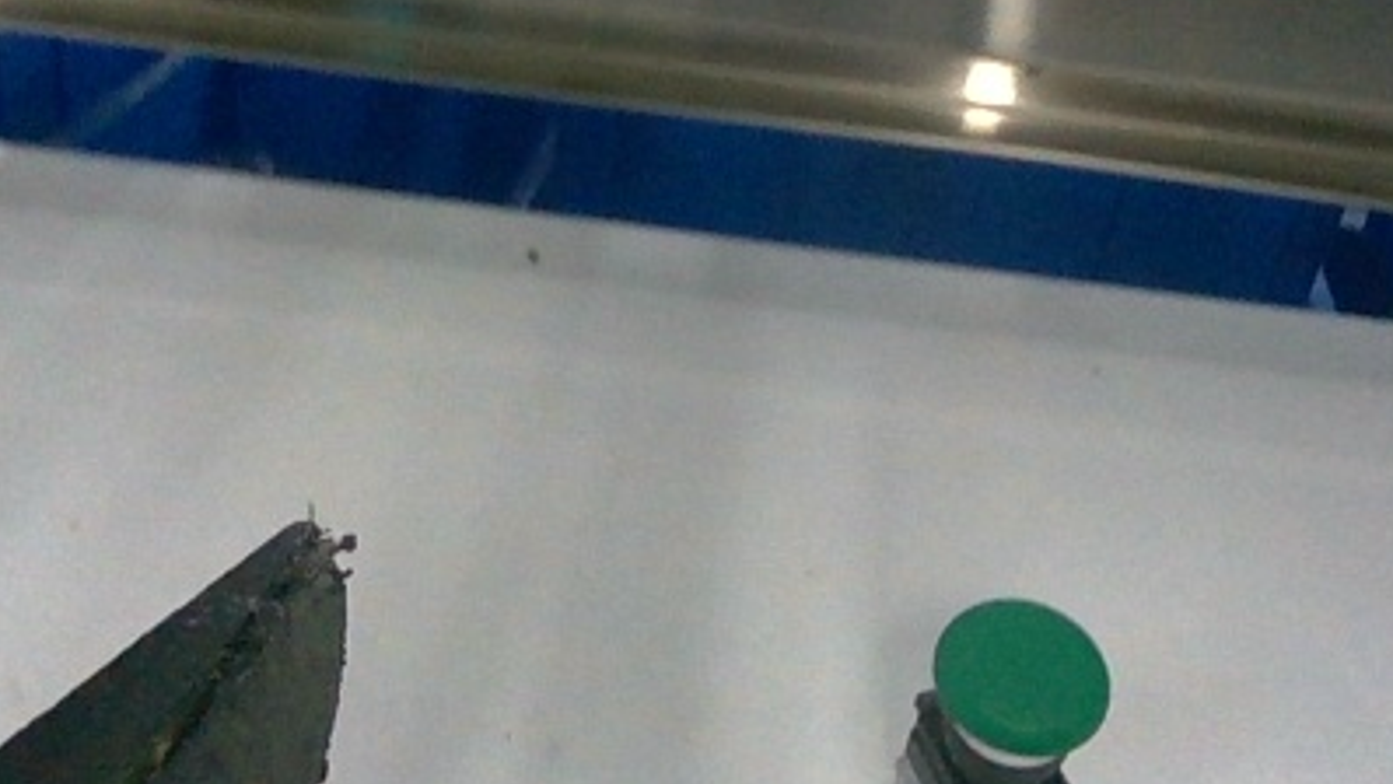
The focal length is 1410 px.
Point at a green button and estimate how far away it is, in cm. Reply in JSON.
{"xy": [1023, 677], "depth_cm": 30.0}
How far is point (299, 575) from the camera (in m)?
0.091
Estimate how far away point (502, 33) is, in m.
0.439
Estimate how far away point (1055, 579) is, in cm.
41.6
